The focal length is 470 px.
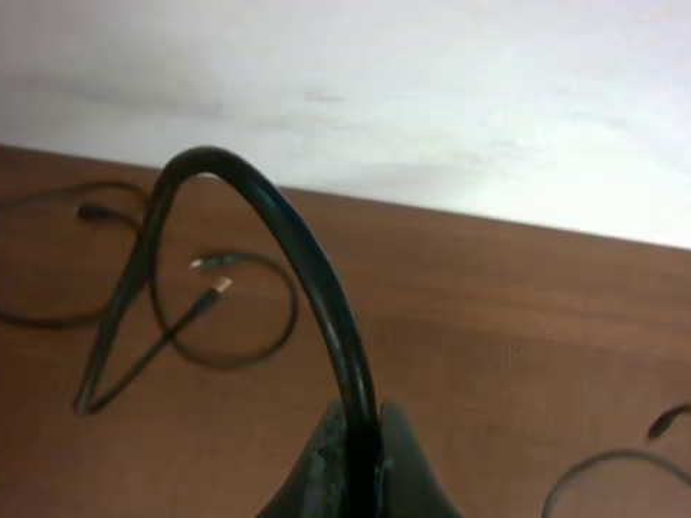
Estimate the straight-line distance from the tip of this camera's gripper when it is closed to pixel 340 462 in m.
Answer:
0.03

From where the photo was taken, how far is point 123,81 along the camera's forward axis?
476 millimetres

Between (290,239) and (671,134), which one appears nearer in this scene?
(290,239)

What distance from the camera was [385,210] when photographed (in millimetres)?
599

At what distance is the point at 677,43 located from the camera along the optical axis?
13.28 inches

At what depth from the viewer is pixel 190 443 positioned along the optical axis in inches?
18.89

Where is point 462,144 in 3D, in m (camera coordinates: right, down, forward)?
(0.122, -0.119, 0.479)

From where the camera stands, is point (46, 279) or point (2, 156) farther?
point (2, 156)

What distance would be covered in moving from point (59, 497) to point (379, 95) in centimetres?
48.8

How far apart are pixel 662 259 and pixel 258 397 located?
20.98 inches

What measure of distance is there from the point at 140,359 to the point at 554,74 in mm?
494

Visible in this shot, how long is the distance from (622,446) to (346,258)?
0.37 m

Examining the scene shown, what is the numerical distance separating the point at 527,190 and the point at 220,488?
45.9cm

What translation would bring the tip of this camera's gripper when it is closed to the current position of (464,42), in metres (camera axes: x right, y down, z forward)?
(0.091, -0.208, 0.275)

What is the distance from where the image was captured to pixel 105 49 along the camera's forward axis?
0.44 metres

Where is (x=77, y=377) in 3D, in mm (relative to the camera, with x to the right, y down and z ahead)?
(-281, 125, 504)

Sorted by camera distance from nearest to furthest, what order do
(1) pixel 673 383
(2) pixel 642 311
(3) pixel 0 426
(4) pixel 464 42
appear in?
(4) pixel 464 42 → (3) pixel 0 426 → (1) pixel 673 383 → (2) pixel 642 311

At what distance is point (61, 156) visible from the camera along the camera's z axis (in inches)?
24.30

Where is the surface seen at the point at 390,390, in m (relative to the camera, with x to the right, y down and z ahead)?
(0.050, 0.143, 0.506)

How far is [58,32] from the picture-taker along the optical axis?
43.2cm

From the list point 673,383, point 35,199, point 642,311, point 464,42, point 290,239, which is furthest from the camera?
point 35,199

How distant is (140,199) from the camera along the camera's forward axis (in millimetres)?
595

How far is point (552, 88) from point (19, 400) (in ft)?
1.96

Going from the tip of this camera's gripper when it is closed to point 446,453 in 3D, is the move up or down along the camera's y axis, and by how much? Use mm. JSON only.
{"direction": "down", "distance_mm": 170}

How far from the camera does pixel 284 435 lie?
0.48 metres

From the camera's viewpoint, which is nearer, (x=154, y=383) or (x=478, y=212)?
(x=154, y=383)

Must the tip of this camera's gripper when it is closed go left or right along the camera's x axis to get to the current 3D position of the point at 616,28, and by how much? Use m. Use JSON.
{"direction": "right", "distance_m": 0.198}
